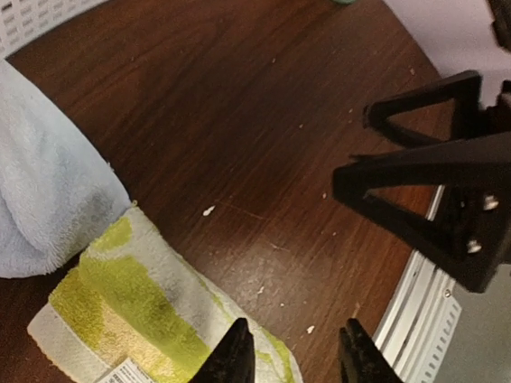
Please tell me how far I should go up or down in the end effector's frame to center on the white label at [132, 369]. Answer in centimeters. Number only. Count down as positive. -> +5.9
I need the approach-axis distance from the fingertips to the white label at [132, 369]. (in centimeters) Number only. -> 0.6
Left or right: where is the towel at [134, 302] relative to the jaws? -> left
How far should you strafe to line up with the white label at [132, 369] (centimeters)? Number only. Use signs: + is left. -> +8.7
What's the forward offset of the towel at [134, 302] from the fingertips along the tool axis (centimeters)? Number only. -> 1.1
